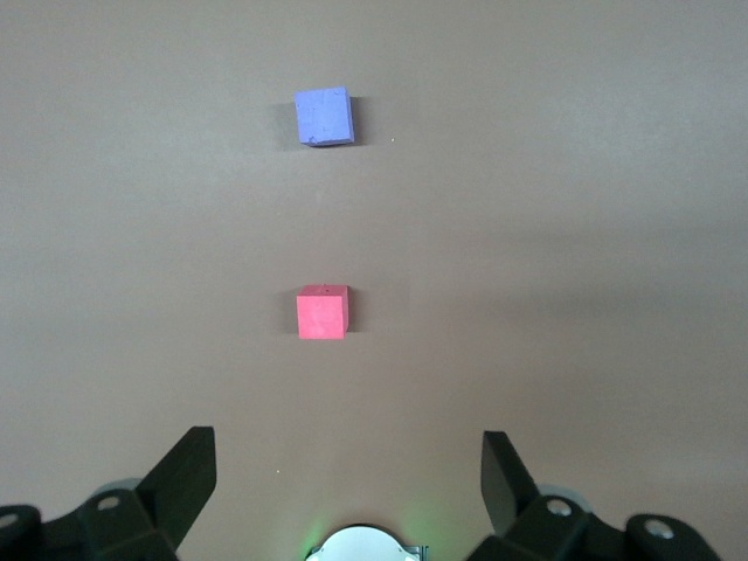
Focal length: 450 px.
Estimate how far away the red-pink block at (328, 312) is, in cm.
60.0
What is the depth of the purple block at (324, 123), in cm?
50.6
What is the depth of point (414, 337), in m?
0.655
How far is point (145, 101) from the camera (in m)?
0.599
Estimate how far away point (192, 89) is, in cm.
59.2
